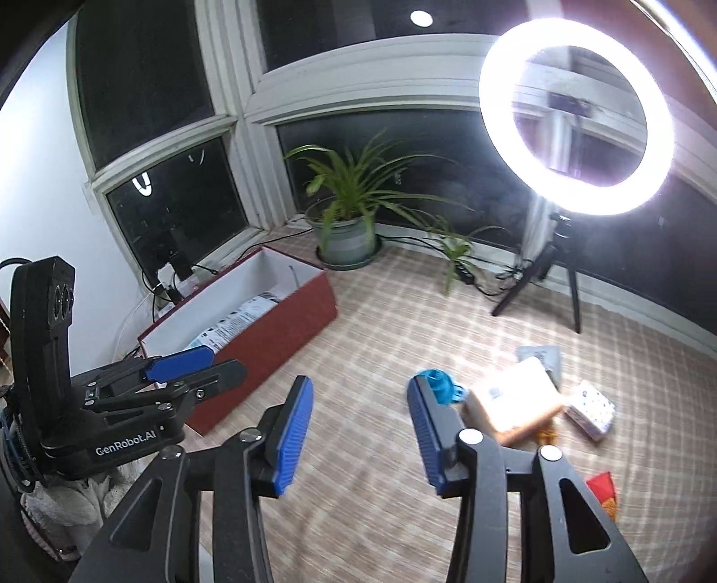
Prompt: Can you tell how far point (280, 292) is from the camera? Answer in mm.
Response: 542 millimetres

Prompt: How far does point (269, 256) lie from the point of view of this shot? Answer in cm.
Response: 51.3 centimetres

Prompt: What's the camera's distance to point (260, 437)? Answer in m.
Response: 0.075 metres

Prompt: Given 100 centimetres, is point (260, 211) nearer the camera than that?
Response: yes

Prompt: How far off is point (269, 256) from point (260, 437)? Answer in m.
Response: 0.483 metres

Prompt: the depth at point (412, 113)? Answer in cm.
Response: 43.1 centimetres

